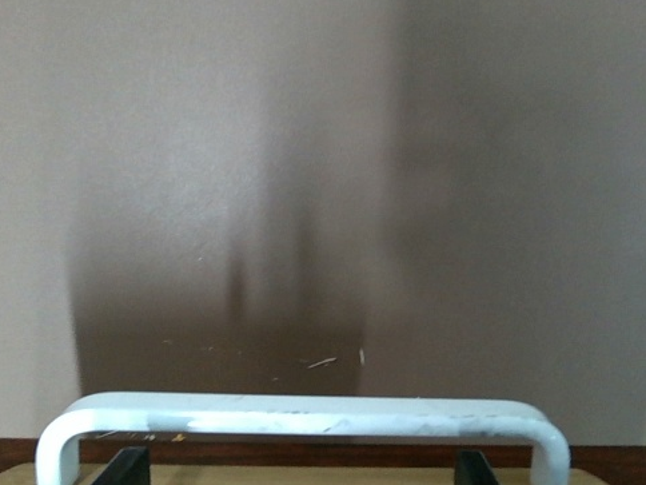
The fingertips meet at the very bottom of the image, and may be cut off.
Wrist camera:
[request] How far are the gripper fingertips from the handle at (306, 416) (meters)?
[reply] ~0.017 m
